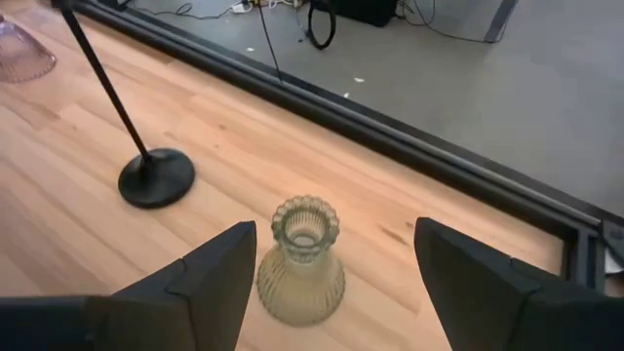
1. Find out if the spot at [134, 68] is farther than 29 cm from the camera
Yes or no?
yes
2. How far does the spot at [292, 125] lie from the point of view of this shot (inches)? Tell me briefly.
The camera sees the spot at [292, 125] at a depth of 14.2 in.
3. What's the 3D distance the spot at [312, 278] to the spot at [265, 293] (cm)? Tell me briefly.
Going straight from the spot at [312, 278] to the spot at [265, 293] covers 4.5 cm.
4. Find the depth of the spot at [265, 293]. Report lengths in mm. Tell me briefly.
The spot at [265, 293] sits 241 mm from the camera.
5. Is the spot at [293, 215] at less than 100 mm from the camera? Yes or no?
no
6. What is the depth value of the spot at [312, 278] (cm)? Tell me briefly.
The spot at [312, 278] appears at a camera distance of 22.0 cm.
